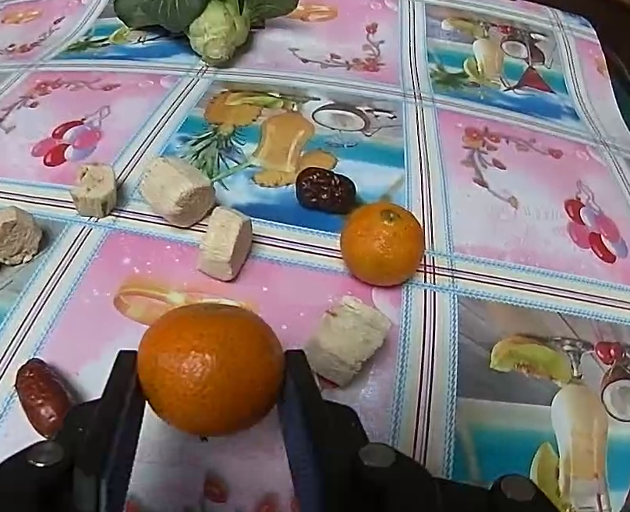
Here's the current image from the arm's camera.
Q: distance camera the spot at pixel (175, 346)
A: Maybe 9.8cm.
Q: what is distance of the spot at pixel (490, 13) to the camera
A: The camera is 35.6cm from the spot at pixel (490, 13).
Q: Estimate, in the real 3D scene, the distance from the spot at pixel (501, 63) to the spot at pixel (490, 13).
A: Best guess: 6.1cm.
